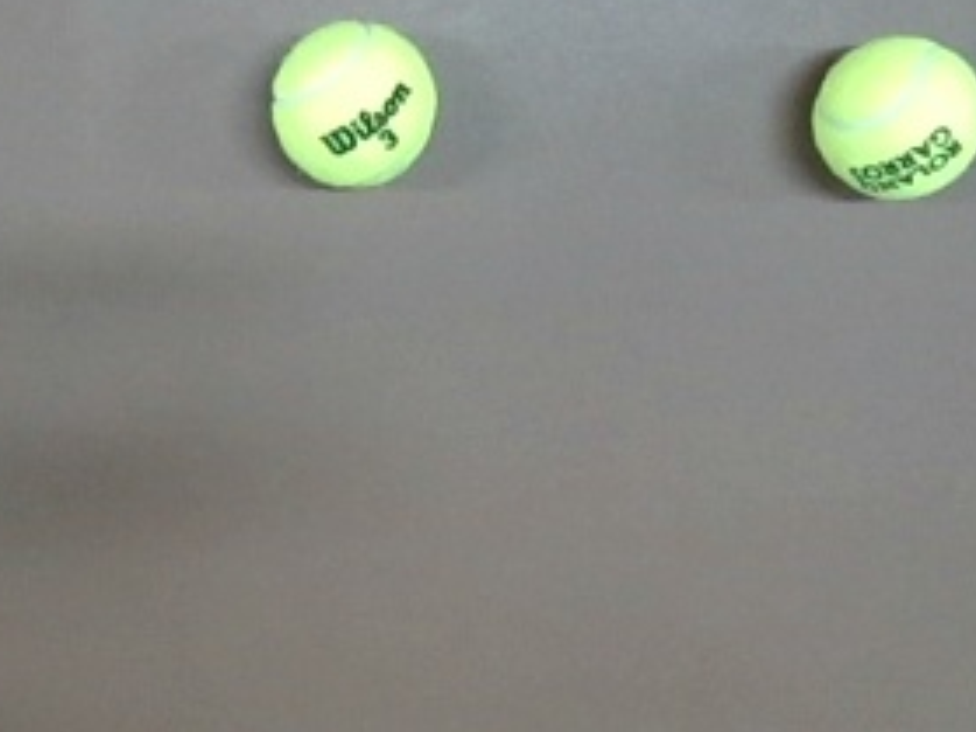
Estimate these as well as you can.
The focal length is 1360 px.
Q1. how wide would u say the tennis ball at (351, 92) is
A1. Close to 6.5 cm.

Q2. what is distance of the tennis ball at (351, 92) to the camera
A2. Roughly 54.0 cm.

